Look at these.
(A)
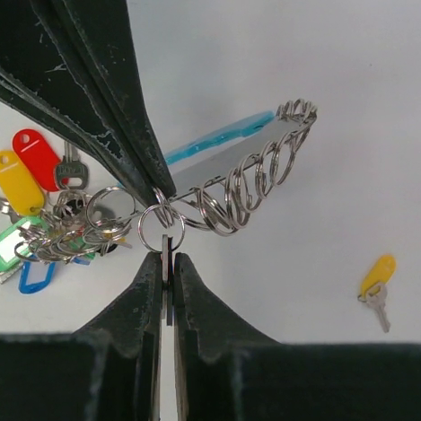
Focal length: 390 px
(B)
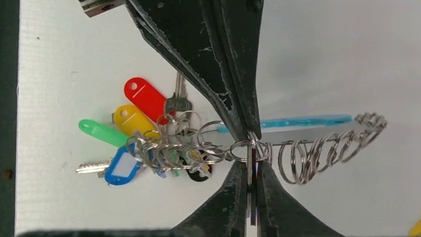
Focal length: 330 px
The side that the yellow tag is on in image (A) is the right.
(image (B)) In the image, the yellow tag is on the left.
